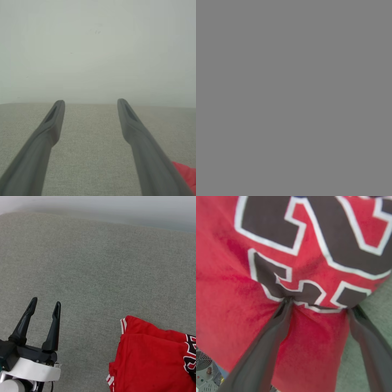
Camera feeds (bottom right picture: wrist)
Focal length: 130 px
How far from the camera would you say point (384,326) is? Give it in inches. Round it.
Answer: 3 in.
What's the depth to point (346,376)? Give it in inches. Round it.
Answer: 4 in.
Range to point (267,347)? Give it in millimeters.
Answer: 70 mm.
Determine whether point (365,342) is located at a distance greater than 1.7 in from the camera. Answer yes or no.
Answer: Yes.
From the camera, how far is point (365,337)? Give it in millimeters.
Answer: 66 mm.
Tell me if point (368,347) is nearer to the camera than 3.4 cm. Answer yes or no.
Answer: No.
